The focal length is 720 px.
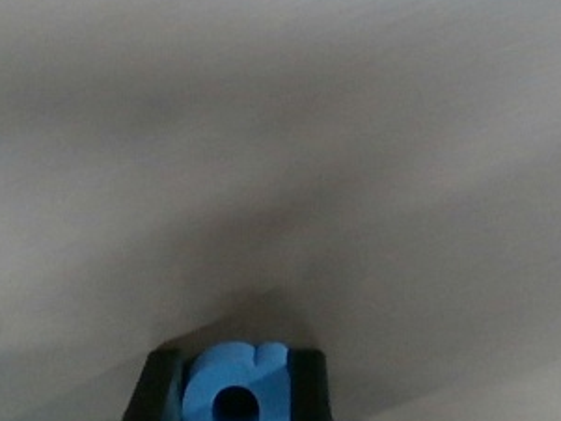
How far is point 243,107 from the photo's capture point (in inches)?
5.73

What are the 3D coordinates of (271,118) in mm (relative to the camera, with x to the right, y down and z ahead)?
(-2, -19, 146)

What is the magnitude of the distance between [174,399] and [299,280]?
1.36 inches

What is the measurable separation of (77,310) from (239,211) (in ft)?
0.133

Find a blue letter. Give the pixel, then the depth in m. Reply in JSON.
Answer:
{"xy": [237, 418], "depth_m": 0.154}

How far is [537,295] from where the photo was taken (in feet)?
0.513

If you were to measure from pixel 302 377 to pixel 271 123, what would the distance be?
0.051m

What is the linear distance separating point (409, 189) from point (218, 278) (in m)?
0.044

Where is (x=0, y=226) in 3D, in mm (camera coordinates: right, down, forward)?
(-58, 3, 151)

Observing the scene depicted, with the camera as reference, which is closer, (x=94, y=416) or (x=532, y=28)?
(x=532, y=28)

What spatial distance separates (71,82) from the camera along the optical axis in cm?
14.4

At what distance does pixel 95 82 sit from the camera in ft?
0.472

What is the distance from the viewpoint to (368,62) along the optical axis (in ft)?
0.470

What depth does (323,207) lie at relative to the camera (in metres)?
0.152

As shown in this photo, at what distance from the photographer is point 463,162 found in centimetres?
14.9

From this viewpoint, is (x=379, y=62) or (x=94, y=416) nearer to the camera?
(x=379, y=62)

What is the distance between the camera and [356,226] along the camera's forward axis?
153 millimetres
